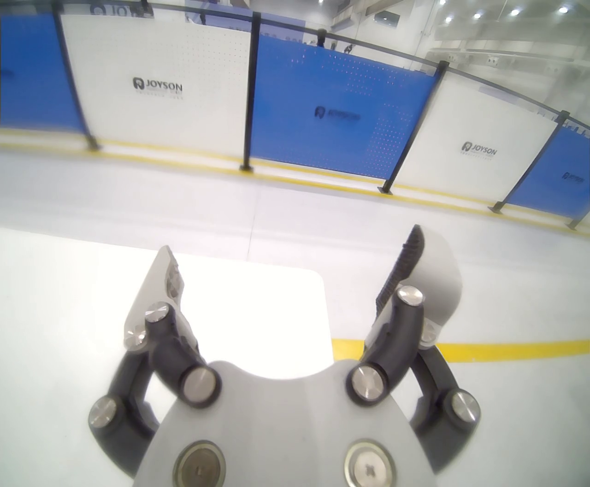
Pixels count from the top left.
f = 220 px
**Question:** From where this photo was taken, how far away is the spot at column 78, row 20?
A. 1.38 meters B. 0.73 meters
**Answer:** A

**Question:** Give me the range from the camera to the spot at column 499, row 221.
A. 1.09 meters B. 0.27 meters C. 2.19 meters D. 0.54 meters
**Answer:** C

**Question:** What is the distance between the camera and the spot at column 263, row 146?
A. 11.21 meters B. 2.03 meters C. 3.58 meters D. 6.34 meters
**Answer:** B

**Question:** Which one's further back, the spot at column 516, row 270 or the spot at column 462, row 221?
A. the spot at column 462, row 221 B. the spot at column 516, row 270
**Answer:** A

